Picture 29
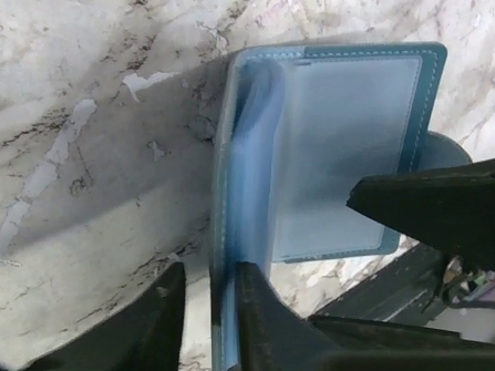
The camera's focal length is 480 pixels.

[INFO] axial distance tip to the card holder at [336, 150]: 7 cm
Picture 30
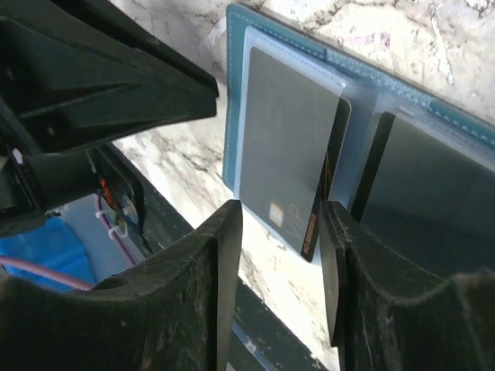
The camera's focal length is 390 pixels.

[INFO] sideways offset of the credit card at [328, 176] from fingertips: right by 2 cm
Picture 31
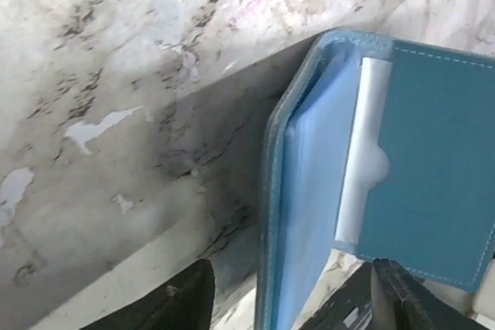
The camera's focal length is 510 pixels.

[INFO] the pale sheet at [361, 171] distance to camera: 20 cm
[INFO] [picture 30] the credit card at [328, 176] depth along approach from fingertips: 1 cm
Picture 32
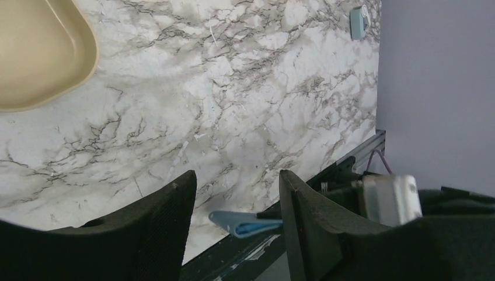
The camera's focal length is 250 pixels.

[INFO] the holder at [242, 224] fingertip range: 14 cm
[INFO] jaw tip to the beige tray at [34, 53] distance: 21 cm
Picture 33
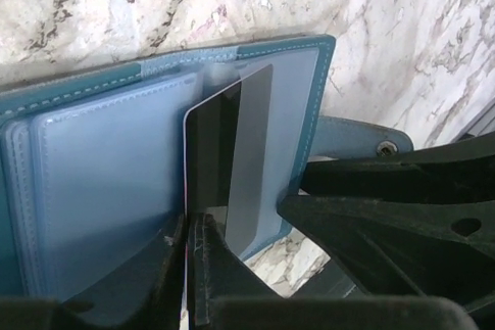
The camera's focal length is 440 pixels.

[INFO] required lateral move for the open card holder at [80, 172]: left
